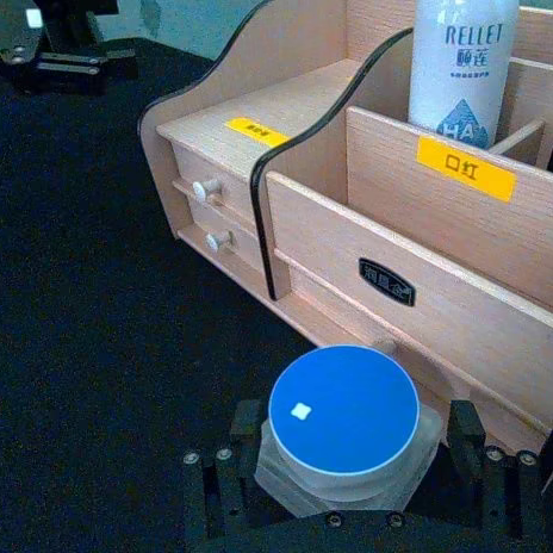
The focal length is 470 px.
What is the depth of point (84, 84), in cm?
30.2
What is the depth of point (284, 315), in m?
0.27
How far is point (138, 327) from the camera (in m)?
0.28
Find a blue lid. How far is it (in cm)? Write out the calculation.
Location: (345, 409)
Endpoints: (269, 409), (418, 409)
Apparent span = 418 - 269 = 149 px
True span: about 5.3 cm
Distance = focal length * true span / apparent span = 470 * 5.3 / 149 = 16.7 cm
